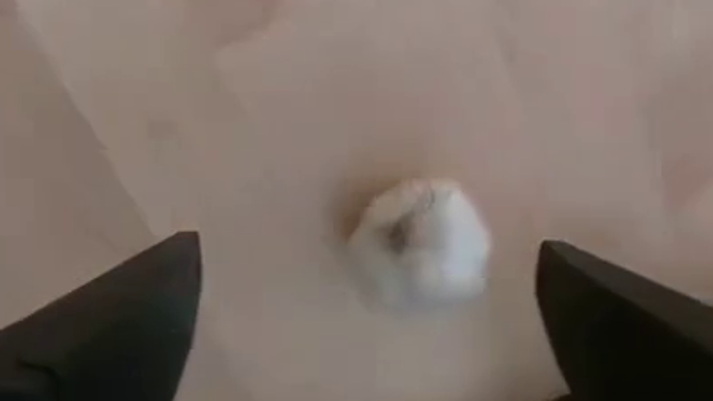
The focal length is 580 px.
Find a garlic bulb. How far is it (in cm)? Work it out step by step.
Position in the image: (421, 245)
Edge pixels: (350, 251), (488, 236)
Size in pixels = sqrt((488 - 350)**2 + (251 - 236)**2) = 139 px
Actual size ~ 5.2 cm
Depth = focal length * actual size / size in pixels = 580 * 5.2 / 139 = 21.7 cm
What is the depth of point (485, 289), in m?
0.253
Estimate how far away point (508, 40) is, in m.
0.216
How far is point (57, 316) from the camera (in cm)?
7.0
